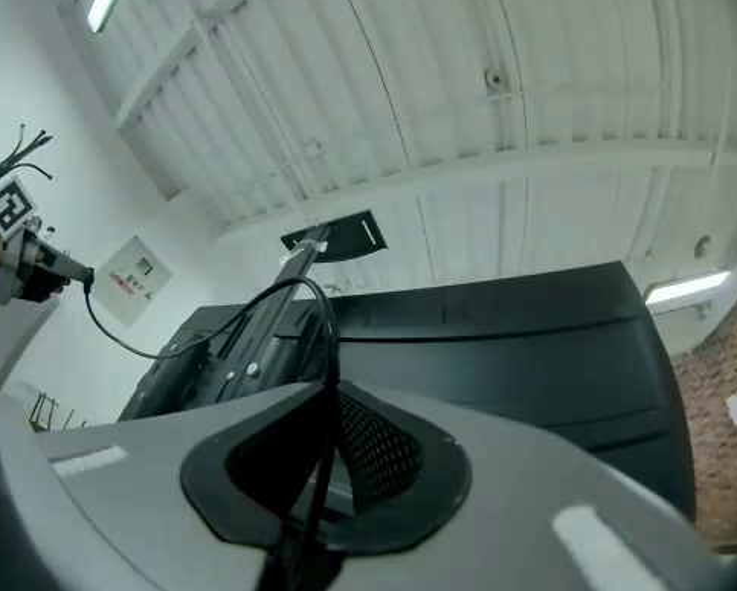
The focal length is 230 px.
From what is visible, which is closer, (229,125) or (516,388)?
(516,388)

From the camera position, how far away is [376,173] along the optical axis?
144.8 centimetres

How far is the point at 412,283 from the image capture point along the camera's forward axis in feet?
7.28

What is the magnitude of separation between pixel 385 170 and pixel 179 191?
6.697ft

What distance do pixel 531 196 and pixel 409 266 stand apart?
3.614ft

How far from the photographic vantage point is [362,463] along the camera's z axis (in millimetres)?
91

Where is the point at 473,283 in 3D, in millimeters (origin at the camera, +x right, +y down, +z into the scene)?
(180, -18, 385)

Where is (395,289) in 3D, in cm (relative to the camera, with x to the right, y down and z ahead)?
(27.6, -5.9, 232.4)

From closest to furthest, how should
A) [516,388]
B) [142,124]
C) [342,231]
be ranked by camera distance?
[516,388] → [342,231] → [142,124]

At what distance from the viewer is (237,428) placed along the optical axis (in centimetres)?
6.5

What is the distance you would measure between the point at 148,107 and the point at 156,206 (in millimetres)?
944

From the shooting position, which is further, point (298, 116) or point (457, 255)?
point (457, 255)

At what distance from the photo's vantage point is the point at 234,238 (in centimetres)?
191.9

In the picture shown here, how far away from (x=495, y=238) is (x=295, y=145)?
1636 mm

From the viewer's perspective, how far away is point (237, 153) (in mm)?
1418

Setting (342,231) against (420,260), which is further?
(420,260)

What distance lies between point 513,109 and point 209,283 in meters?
2.77

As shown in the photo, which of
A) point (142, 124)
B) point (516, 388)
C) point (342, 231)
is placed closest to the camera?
point (516, 388)

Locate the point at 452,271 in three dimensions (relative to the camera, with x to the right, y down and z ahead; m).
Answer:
(0.741, -0.205, 2.007)

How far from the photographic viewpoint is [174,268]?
1.57 meters

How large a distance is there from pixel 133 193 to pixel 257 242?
130.2cm

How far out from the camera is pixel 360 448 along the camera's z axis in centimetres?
9.2

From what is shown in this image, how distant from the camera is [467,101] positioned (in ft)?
3.30
